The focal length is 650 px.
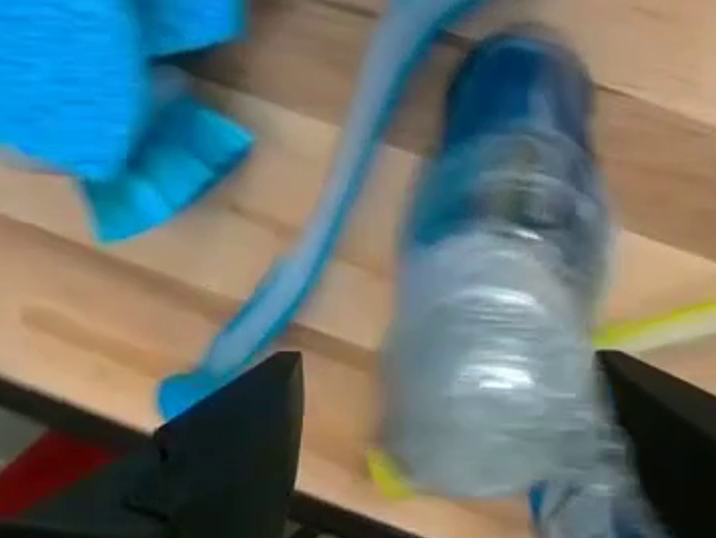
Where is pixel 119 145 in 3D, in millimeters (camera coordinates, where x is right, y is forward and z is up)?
(-75, 210, 39)

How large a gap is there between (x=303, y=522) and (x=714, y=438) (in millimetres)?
296

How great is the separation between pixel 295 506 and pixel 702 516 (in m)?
0.286

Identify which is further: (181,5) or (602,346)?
(602,346)

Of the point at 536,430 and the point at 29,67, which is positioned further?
the point at 29,67

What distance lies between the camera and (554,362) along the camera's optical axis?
0.104 meters

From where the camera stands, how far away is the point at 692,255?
0.750ft

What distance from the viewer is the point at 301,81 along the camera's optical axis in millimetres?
236

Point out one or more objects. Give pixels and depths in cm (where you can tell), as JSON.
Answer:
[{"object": "bottle", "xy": [498, 282]}, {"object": "blue brush", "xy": [343, 183], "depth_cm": 23.6}]

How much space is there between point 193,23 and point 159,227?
10.2 cm

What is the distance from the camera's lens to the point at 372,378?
286 millimetres

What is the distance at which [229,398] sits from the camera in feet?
0.284

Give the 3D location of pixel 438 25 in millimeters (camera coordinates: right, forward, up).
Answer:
(25, 196, 74)

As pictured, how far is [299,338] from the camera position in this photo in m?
0.287

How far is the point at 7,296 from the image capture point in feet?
1.042

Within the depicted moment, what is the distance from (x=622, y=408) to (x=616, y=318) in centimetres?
16.7

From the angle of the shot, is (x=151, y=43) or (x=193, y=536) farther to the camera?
(x=151, y=43)

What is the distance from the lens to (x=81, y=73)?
0.196 m
